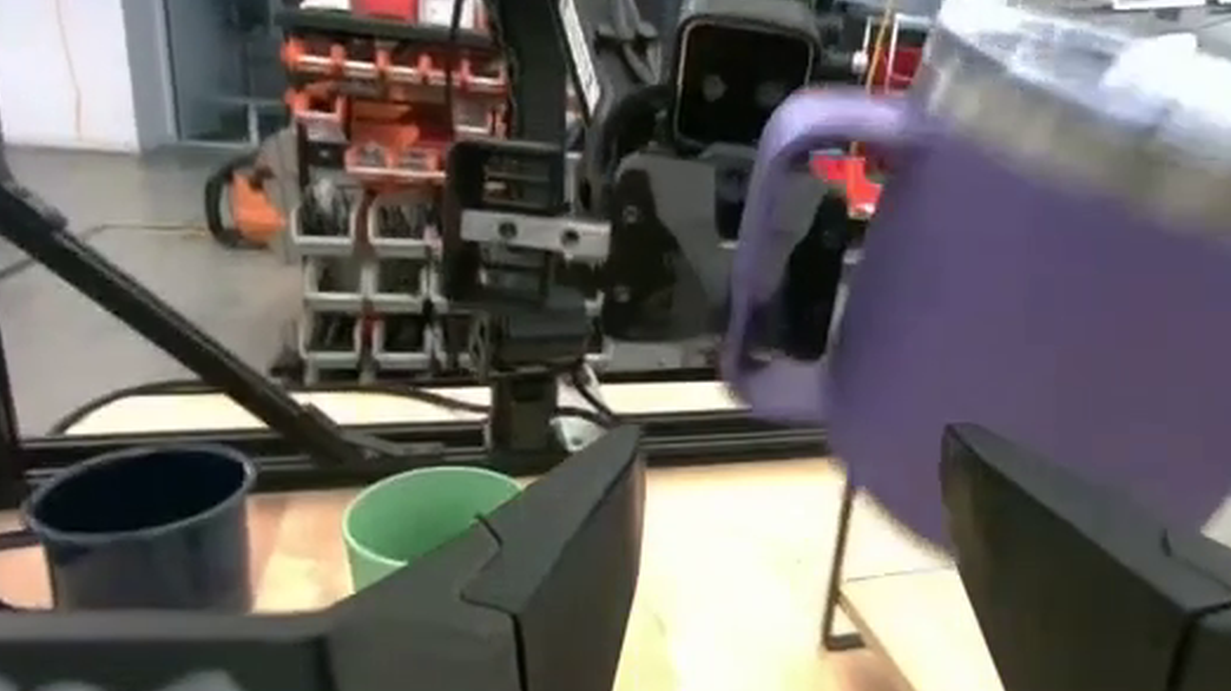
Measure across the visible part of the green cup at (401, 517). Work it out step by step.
Physical span ~ 7.3 cm
Edges: (348, 547), (487, 471)
Apparent span = sqrt((487 - 348)**2 + (547 - 471)**2) = 158 px
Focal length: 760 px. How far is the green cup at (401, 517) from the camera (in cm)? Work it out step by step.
Distance from the camera = focal length * physical span / apparent span = 760 * 7.3 / 158 = 35.1 cm
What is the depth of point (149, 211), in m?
3.996
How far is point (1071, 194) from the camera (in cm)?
12.9
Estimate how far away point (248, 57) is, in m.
4.662
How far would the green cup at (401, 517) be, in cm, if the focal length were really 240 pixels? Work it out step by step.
Distance from the camera = focal length * physical span / apparent span = 240 * 7.3 / 158 = 11.1 cm
